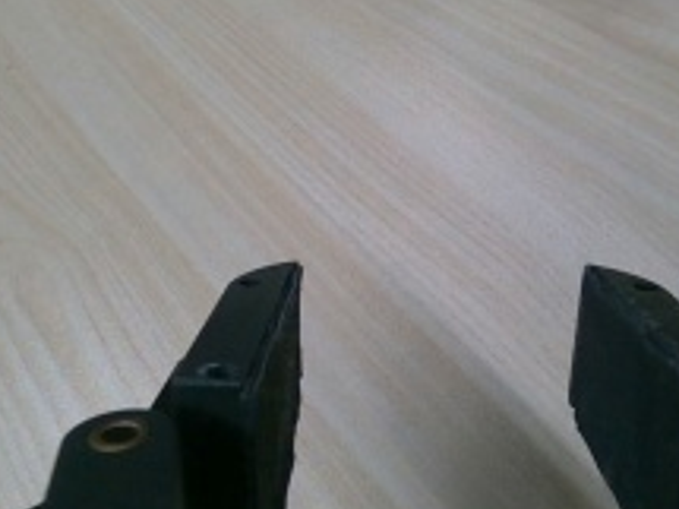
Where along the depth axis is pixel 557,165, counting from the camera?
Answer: It's roughly 0.156 meters from the lens.
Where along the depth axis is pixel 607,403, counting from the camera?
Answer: It's roughly 0.086 meters from the lens.
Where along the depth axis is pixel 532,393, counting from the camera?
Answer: It's roughly 0.135 meters from the lens.
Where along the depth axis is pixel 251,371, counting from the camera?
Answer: It's roughly 0.072 meters from the lens.
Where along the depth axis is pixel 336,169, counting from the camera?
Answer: It's roughly 0.172 meters from the lens.
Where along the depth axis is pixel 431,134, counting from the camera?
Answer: It's roughly 0.169 meters from the lens.
